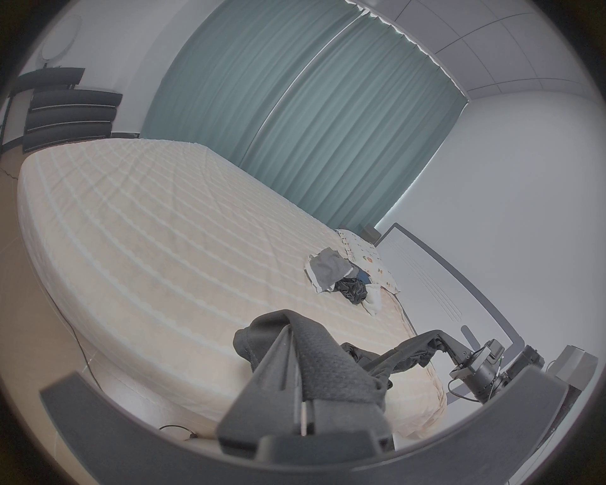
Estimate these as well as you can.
- Looking at this photo, is point (173, 242) or point (296, 179) farther from where the picture was taken?
1. point (173, 242)
2. point (296, 179)
- 2. point (296, 179)
- What's the depth to point (170, 165)?
1. 3.00 m
2. 1.07 m
3. 0.64 m
4. 1.79 m
- 3. 0.64 m
- Estimate how far point (255, 128) lies from point (176, 365) in the physical scene.
1. 1.04 m
2. 3.54 m
3. 0.56 m
4. 1.92 m
- 4. 1.92 m
- How far is point (286, 185) from me, looking through this camera?
1. 2.84 m
2. 4.63 m
3. 1.74 m
- 3. 1.74 m
- Is point (340, 157) more distant from the camera than 0.69 m?
1. No
2. Yes
- 2. Yes
